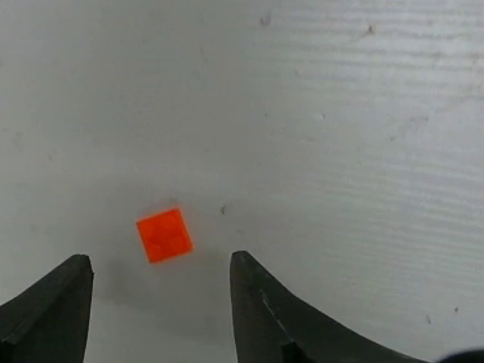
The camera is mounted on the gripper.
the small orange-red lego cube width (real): 0.017m
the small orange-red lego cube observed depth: 0.178m
